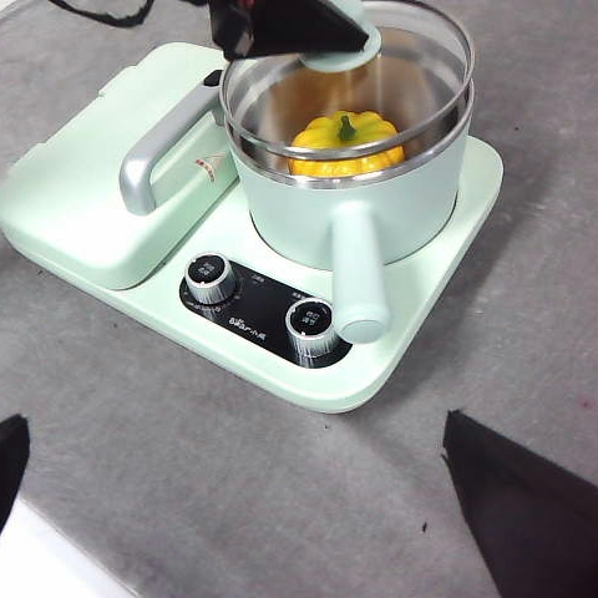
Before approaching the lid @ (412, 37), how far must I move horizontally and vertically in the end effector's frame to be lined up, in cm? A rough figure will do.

The gripper should go 12 cm to the right and 10 cm up.

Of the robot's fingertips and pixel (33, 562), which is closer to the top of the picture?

The robot's fingertips are nearer the top of the picture than pixel (33, 562).

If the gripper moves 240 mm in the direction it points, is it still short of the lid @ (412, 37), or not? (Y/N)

Y

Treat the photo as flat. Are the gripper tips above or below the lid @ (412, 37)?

In the photo, the gripper tips are below the lid @ (412, 37).

